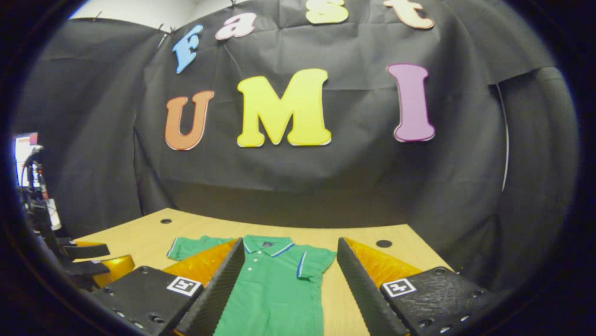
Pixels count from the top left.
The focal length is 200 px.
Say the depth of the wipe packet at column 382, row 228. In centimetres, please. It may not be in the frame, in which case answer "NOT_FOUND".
NOT_FOUND
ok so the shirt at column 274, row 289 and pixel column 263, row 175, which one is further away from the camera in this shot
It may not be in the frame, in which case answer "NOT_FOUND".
pixel column 263, row 175
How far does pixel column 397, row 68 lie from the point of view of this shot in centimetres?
51
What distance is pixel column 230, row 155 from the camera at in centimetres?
70
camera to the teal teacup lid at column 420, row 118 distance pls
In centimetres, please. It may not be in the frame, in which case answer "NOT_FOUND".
NOT_FOUND
